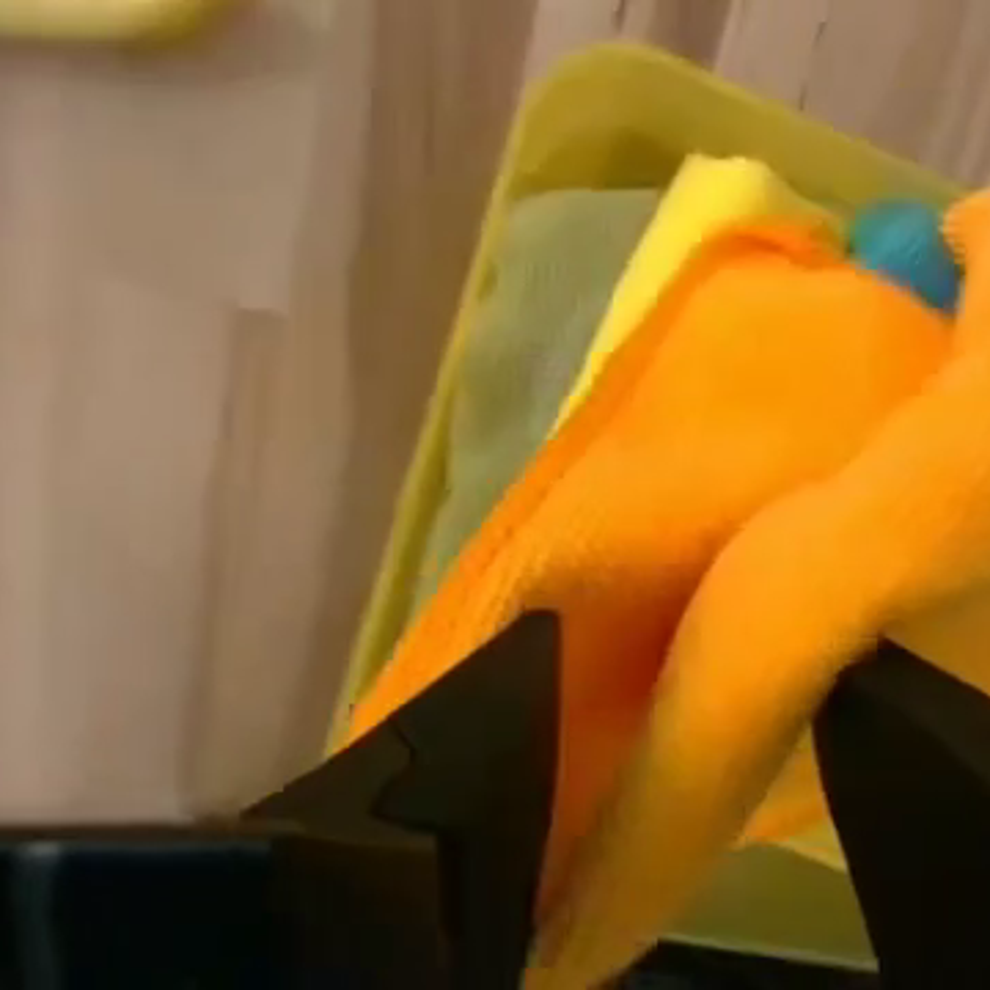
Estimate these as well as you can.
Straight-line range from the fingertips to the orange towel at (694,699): 0.021 meters.
